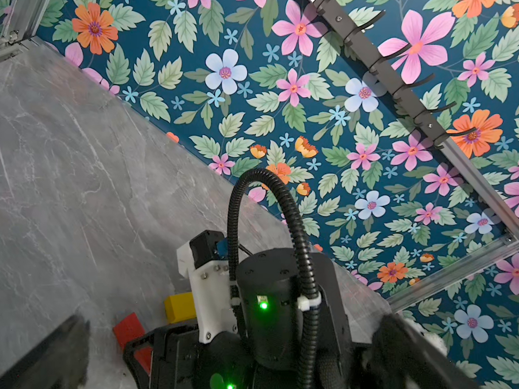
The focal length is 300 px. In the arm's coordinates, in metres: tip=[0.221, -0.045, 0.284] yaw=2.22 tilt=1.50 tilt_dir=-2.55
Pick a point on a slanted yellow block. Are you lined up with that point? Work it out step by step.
Slanted yellow block: pixel (178, 303)
Where the gripper would land if it went straight down: below the image
Offset right in the image ~ 0.116 m
Offset up in the image ~ 0.188 m
Image right, in the arm's axes = (cos(yaw), sin(yaw)) = (cos(2.22), sin(2.22)) = (-0.605, 0.797)
Image up, in the arm's axes = (-sin(yaw), cos(yaw)) = (-0.797, -0.605)
Move = offset right * image right + offset up * image up = 0.116 * (-0.605, 0.797) + 0.188 * (-0.797, -0.605) = (-0.220, -0.021) m
Target = tip + move = (0.221, -0.045) + (-0.220, -0.021) = (0.001, -0.066) m
Length of the move = sqrt((-0.220)**2 + (-0.021)**2) = 0.221 m
Lined up (within 0.02 m)? 0.221 >= 0.02, so no
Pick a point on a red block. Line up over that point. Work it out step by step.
Red block: pixel (127, 329)
Where the gripper would land if it went straight down: below the image
Offset right in the image ~ 0.060 m
Offset up in the image ~ 0.134 m
Image right, in the arm's axes = (cos(yaw), sin(yaw)) = (cos(2.22), sin(2.22)) = (-0.605, 0.797)
Image up, in the arm's axes = (-sin(yaw), cos(yaw)) = (-0.797, -0.605)
Move = offset right * image right + offset up * image up = 0.060 * (-0.605, 0.797) + 0.134 * (-0.797, -0.605) = (-0.143, -0.033) m
Target = tip + move = (0.221, -0.045) + (-0.143, -0.033) = (0.078, -0.078) m
Length of the move = sqrt((-0.143)**2 + (-0.033)**2) = 0.147 m
Already lined up (within 0.02 m)? 0.147 >= 0.02, so no
